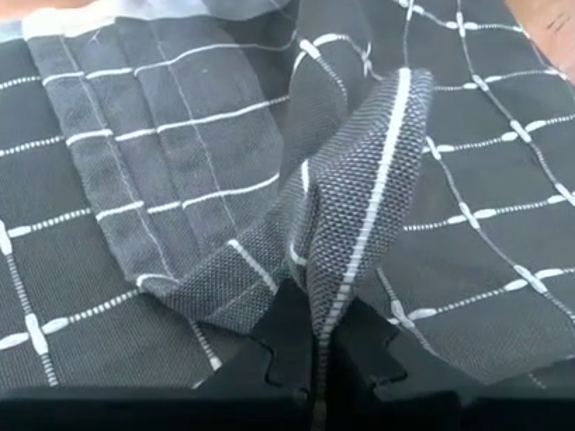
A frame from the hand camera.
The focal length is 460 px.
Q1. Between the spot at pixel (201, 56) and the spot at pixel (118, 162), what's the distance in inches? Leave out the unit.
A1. 2.6

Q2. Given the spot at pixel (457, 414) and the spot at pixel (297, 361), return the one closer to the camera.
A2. spot at pixel (457, 414)

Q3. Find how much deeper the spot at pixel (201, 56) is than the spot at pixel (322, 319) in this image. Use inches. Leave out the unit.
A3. 4.5

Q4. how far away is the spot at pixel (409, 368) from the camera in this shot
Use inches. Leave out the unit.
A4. 2.5

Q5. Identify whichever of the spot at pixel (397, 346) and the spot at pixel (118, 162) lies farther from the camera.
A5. spot at pixel (118, 162)

